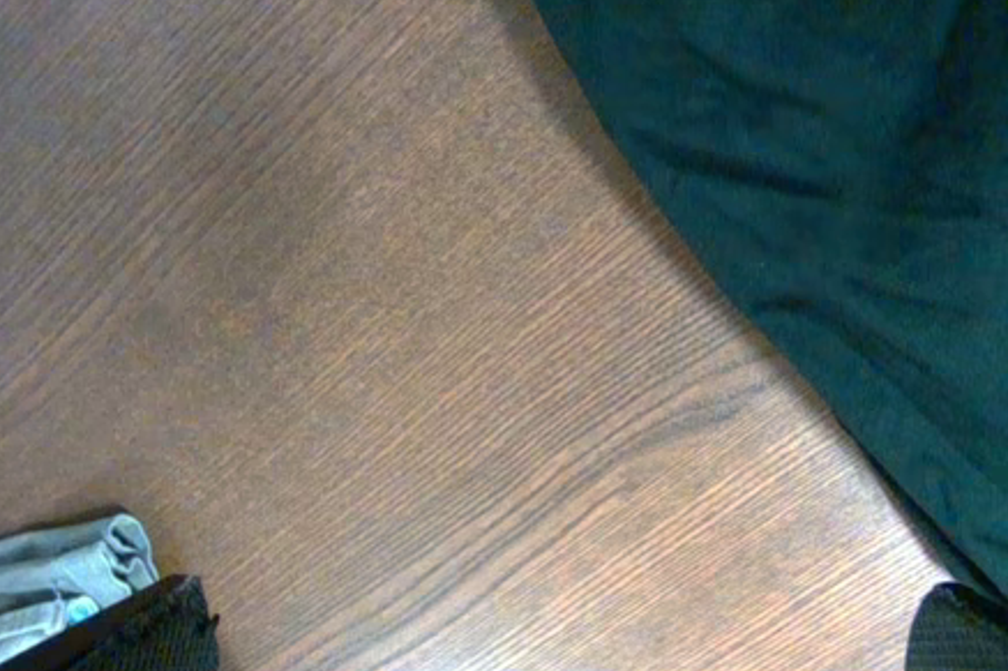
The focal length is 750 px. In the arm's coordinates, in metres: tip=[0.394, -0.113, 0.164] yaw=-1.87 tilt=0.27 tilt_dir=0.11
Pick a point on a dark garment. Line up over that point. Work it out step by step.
Dark garment: at (960, 127)
Spot straight below the gripper: (617, 353)
Error right in the picture: about 0.107 m
Error up in the picture: about 0.077 m
Picture right, in the arm's axes = (cos(yaw), sin(yaw)) = (cos(-1.87), sin(-1.87)) = (-0.295, -0.956)
Picture up, in the arm's axes = (-sin(yaw), cos(yaw)) = (0.956, -0.295)
Move = error right * picture right + error up * picture up = 0.107 * (-0.295, -0.956) + 0.077 * (0.956, -0.295) = (0.042, -0.125) m
New position = tip + move = (0.394, -0.113) + (0.042, -0.125) = (0.436, -0.238) m
Length of the move = sqrt(0.042^2 + (-0.125)^2) = 0.132 m
Lined up before moving (within 0.02 m)? 0.132 >= 0.02, so no
